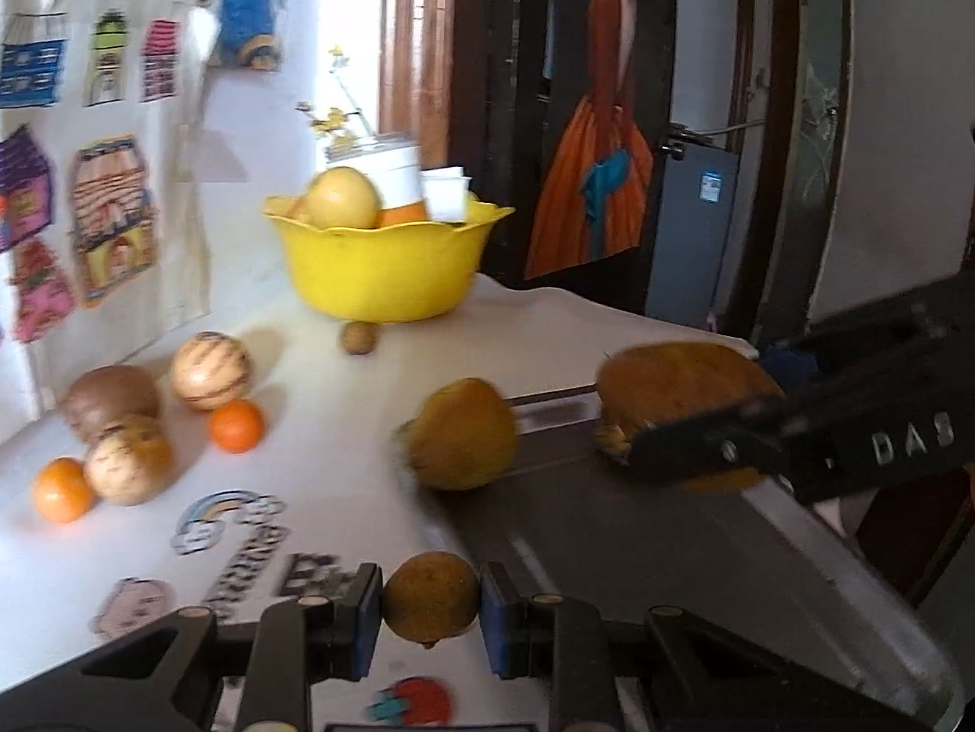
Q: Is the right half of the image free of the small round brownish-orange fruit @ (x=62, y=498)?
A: Yes.
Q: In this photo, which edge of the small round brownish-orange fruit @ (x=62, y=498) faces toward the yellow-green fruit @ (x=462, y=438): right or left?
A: Right.
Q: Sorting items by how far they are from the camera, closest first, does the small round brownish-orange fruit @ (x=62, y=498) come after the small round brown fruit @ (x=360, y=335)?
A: No.
